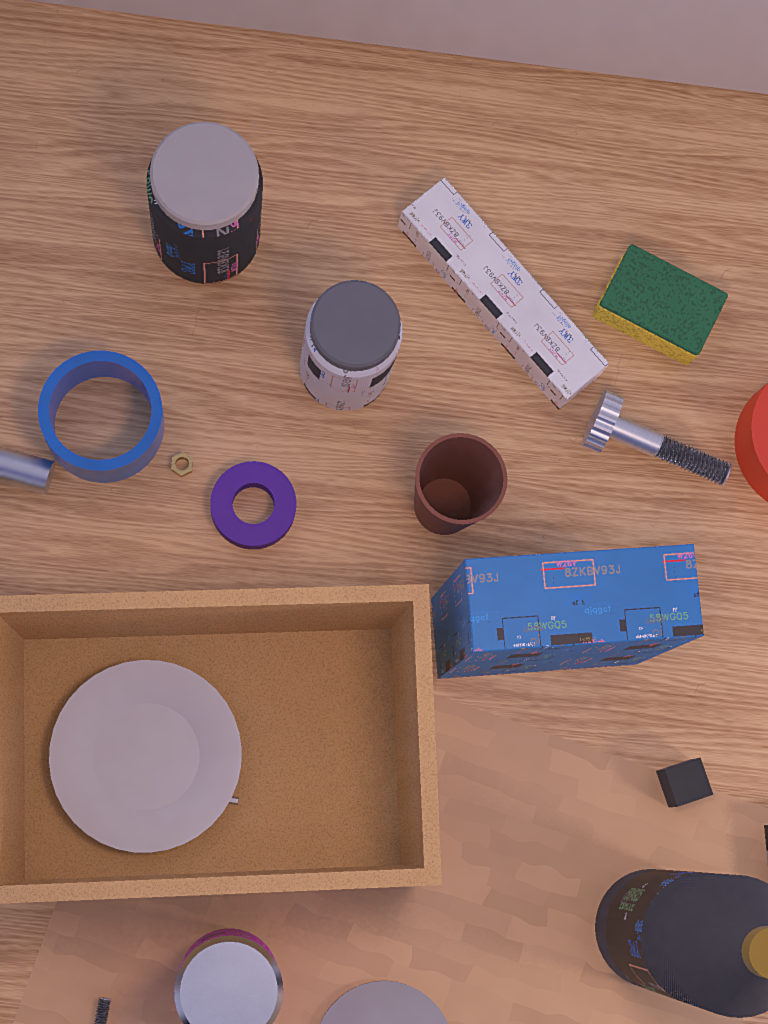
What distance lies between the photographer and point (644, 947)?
1210 mm

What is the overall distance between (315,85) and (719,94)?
333 millimetres

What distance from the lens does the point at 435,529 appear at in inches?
54.52

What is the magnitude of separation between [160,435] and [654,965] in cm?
53.3

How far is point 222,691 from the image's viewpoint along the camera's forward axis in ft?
4.511

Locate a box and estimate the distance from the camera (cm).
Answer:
[565,610], 120.4 cm

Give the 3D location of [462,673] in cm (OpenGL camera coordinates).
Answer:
(5.9, -12.1, -135.9)

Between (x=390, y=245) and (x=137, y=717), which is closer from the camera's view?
(x=137, y=717)

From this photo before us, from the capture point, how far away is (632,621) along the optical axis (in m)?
1.206

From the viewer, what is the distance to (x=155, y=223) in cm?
135.0

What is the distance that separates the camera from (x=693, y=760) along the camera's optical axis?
4.495 ft

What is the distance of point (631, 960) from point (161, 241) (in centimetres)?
62.7

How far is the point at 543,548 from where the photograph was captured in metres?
1.419

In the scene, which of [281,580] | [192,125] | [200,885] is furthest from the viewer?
[281,580]

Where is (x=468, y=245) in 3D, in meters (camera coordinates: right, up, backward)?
(0.066, 0.208, -1.419)

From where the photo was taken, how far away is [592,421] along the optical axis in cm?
141.6

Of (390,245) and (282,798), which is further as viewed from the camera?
(390,245)

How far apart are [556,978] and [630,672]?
23.8 cm
